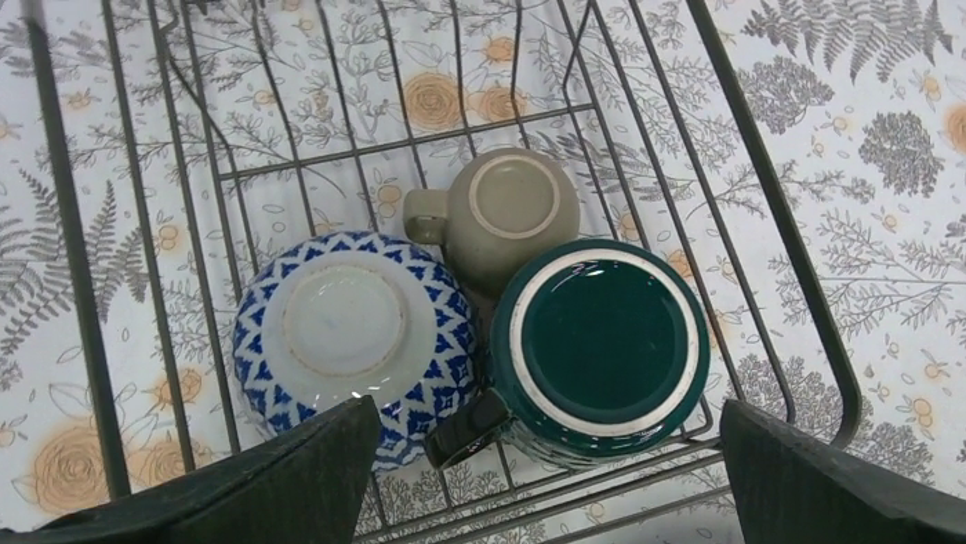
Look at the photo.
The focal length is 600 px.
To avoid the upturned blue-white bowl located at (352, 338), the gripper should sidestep right.
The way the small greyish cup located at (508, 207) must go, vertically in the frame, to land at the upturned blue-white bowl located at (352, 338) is down.
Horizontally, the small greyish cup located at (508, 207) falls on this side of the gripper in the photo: left
